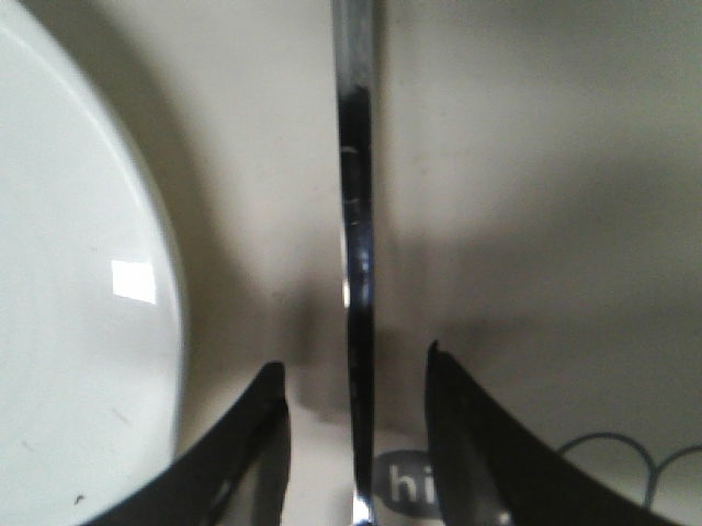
would 3.6 centimeters of forward travel leave the gripper short of the round white plate near (x=91, y=317)

No.

In the wrist cam, what up/down offset separates the end effector's pointing axis from the round white plate near (x=91, y=317) in centimeters?

0.6 centimeters up.

Need the left-right offset of the round white plate near (x=91, y=317) wrt the fingertips. Give it in centimeters.

6.8 centimeters to the left.

